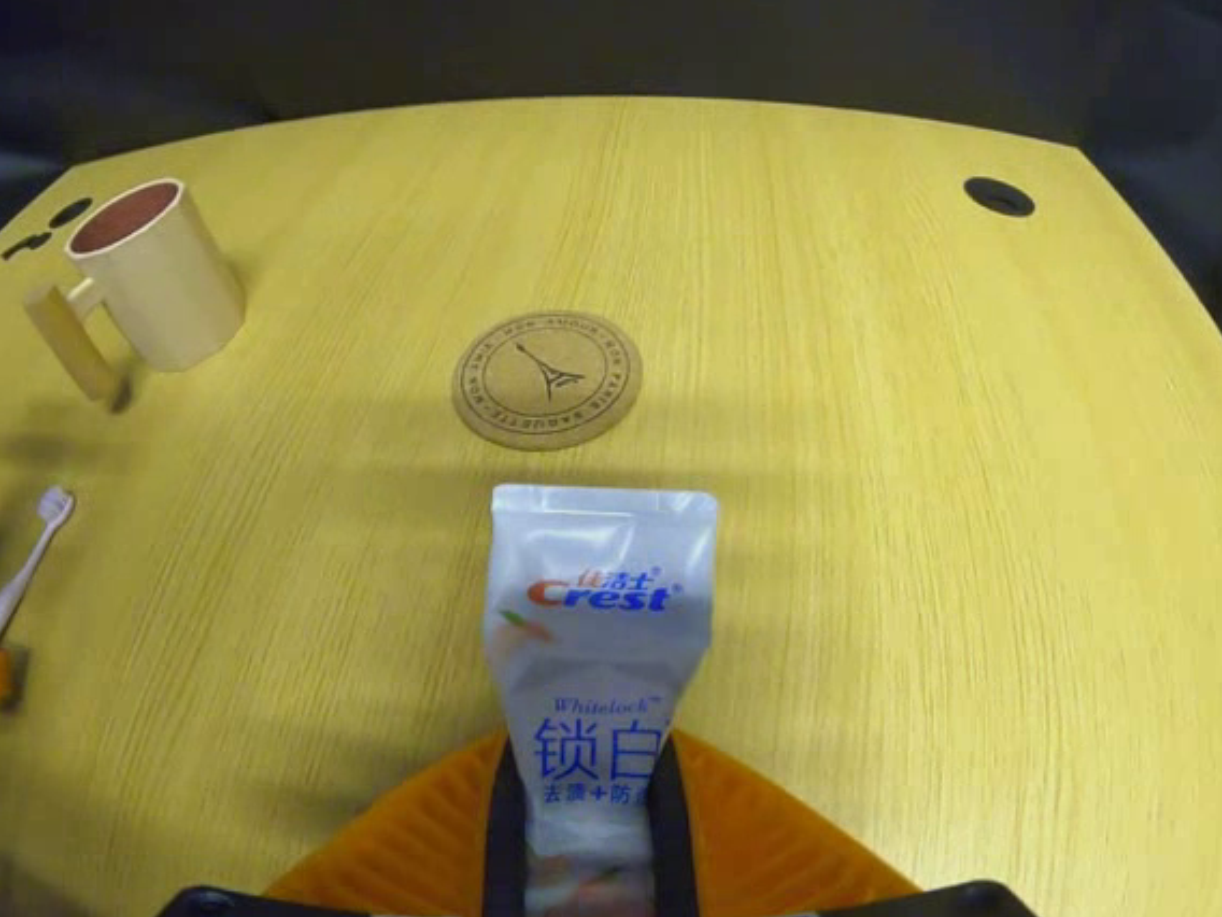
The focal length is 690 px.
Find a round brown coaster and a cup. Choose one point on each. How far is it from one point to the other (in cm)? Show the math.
Round brown coaster: pixel (545, 373), depth ≈ 34.5 cm
Cup: pixel (143, 255), depth ≈ 29.6 cm
Difference across the image ≈ 22.0 cm
Depth difference = 34.5 − 29.6 = 4.9 cm
Straight-line distance = √(difference across the image² + depth difference²) = √(22.0² + 4.9²) = 22.5 cm
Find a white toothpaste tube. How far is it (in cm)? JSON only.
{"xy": [564, 664], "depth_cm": 12.0}
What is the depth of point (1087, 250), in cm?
39.2
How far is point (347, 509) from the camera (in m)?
0.296
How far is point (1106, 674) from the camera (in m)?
0.217
